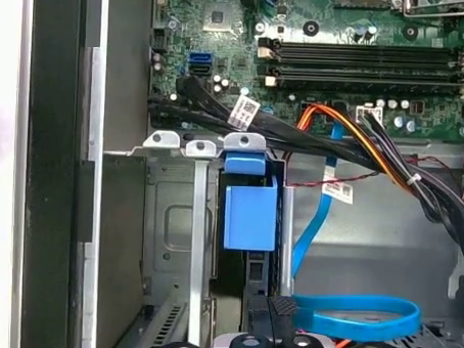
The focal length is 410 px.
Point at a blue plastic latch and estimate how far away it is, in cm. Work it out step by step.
Position in the image: (250, 205)
Endpoints: (249, 250), (251, 187)
Apparent size = sqrt((251 - 249)^2 + (250 - 187)^2) = 63 px
Actual size: about 2.6 cm
Distance from the camera = focal length * actual size / apparent size = 410 * 2.6 / 63 = 16.9 cm
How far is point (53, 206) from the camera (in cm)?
15.2
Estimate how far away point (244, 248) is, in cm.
16.6
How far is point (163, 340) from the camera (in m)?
0.245
